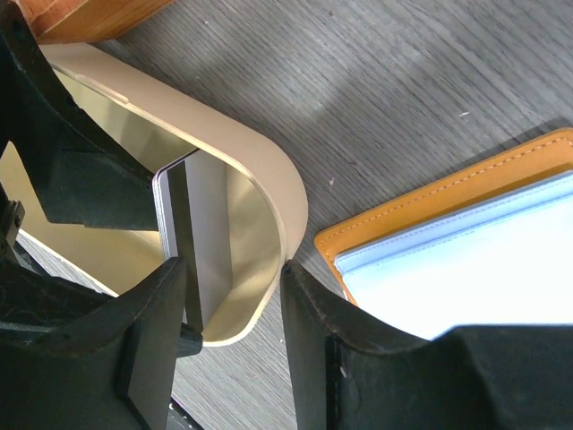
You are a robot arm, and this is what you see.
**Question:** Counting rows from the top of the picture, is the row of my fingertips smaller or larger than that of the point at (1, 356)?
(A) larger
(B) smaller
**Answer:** B

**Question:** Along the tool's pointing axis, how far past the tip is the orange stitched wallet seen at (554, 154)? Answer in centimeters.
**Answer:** 1.6 centimeters.

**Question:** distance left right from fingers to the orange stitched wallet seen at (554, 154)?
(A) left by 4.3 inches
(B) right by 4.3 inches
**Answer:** B

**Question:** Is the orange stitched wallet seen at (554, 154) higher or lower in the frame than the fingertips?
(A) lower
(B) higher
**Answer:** B

